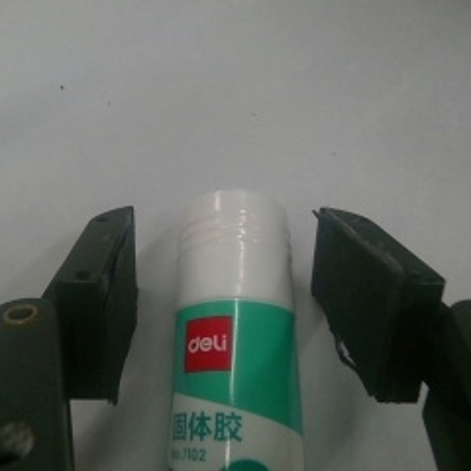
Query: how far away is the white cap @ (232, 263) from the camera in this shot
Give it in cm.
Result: 8.4 cm
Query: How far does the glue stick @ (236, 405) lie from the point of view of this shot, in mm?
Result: 71 mm
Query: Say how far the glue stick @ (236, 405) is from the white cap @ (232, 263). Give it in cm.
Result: 2.6 cm
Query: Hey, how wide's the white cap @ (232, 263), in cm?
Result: 2.3 cm
